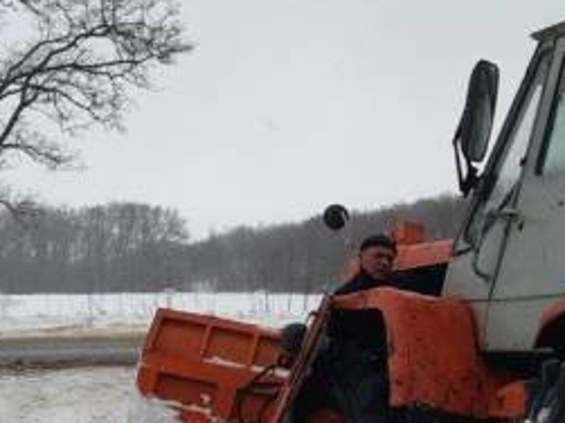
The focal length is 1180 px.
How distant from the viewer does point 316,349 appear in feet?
18.8

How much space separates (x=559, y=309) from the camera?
11.3 feet

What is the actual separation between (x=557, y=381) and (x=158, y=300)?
36822mm

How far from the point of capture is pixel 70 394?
12171mm

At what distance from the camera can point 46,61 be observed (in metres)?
28.8

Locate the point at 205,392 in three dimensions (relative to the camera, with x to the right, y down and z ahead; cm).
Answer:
(-47, 112, 722)

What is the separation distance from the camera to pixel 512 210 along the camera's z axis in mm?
4943

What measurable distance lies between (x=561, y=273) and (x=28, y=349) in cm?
1372

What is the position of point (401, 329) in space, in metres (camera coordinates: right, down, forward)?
(0.48, 0.48, 4.83)

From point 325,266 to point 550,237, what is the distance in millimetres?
64823

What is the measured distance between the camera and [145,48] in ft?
94.2

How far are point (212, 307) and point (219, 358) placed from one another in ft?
102

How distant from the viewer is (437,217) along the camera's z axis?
30.3 m

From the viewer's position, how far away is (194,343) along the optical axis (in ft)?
24.1

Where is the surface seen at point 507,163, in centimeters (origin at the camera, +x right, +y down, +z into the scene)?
(95, -20, 518)

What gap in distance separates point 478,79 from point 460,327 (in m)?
1.01

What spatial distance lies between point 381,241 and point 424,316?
1.81m

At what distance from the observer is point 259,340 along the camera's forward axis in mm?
7367
